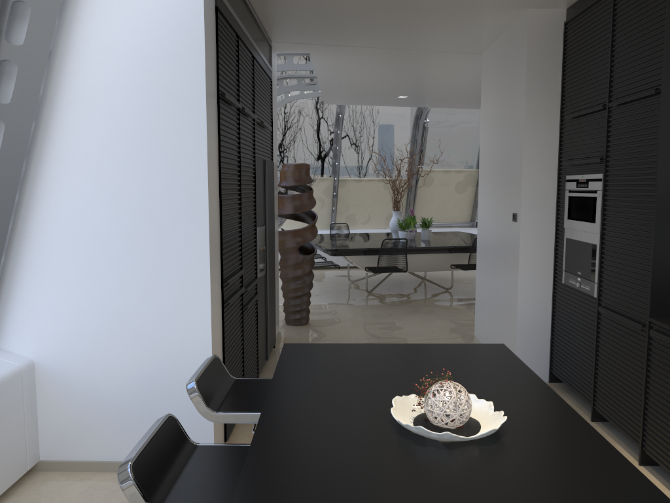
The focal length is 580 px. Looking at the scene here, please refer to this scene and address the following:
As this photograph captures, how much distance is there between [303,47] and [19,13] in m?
3.03

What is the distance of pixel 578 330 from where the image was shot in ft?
13.6

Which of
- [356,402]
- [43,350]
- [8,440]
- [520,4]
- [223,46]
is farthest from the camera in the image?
[520,4]

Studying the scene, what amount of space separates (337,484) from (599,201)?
3059mm

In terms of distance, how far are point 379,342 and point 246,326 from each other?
6.91 ft

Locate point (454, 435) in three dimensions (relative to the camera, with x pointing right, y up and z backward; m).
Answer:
(0.33, -0.50, -1.58)

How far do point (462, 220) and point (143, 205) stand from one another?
384 inches

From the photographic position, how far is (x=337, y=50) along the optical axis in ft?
18.8

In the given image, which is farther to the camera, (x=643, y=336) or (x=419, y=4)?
(x=419, y=4)

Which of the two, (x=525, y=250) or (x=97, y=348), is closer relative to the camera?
(x=97, y=348)

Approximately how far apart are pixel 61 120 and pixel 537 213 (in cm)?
339

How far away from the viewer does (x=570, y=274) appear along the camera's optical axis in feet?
14.0

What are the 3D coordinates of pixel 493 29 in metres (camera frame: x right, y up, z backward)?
(1.35, 1.89, -4.95)

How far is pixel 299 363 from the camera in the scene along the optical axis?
236 cm

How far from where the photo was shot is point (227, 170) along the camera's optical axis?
11.5 ft

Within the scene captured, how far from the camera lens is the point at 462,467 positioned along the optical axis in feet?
4.86

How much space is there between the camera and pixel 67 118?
9.89ft

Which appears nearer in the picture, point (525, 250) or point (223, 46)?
point (223, 46)

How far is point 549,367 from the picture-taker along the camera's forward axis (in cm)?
466

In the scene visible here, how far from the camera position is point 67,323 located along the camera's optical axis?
3.14 meters

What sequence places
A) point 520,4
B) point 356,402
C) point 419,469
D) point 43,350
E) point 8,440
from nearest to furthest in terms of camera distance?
point 419,469, point 356,402, point 8,440, point 43,350, point 520,4

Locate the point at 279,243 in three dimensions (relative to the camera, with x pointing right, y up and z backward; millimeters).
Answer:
(-627, 92, -6504)

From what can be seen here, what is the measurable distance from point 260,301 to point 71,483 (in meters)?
2.00
